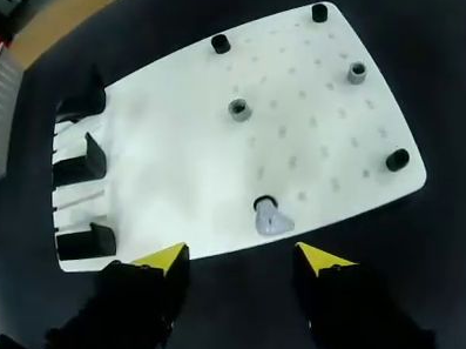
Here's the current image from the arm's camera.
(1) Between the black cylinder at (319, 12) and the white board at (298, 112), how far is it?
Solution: Close to 8.5 centimeters.
